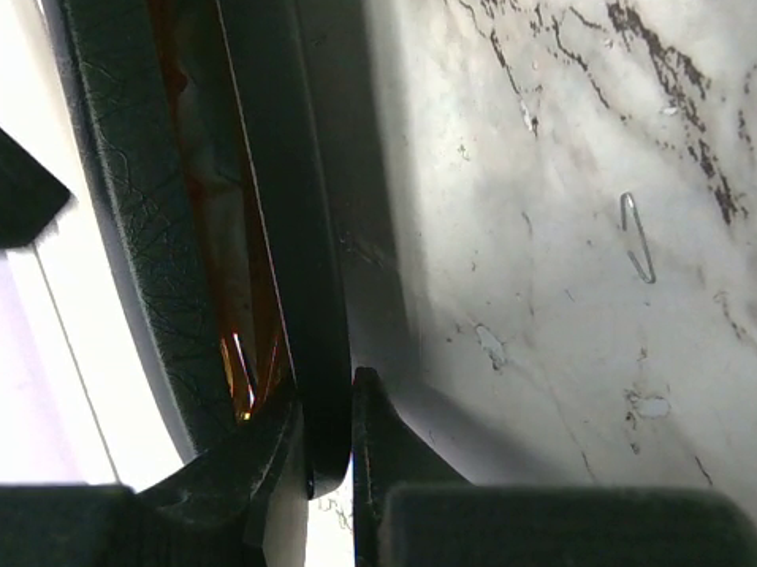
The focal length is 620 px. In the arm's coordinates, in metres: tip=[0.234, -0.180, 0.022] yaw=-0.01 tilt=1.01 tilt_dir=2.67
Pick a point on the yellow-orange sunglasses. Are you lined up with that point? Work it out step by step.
Yellow-orange sunglasses: at (236, 333)
Going straight down, the gripper lands at: (364, 370)
Offset right in the picture ≈ -0.018 m
Offset up in the picture ≈ 0.010 m
Picture right, in the arm's axes = (cos(yaw), sin(yaw)) = (cos(-0.01), sin(-0.01)) = (1.000, -0.010)
Picture up, in the arm's axes = (-sin(yaw), cos(yaw)) = (0.010, 1.000)
Move = offset right * picture right + offset up * picture up = -0.018 * (1.000, -0.010) + 0.010 * (0.010, 1.000) = (-0.018, 0.010) m
Goal = tip + move = (0.234, -0.180) + (-0.018, 0.010) = (0.216, -0.170) m
Length of the move = sqrt((-0.018)^2 + 0.010^2) = 0.021 m
Lined up (within 0.02 m)? 0.021 >= 0.02, so no
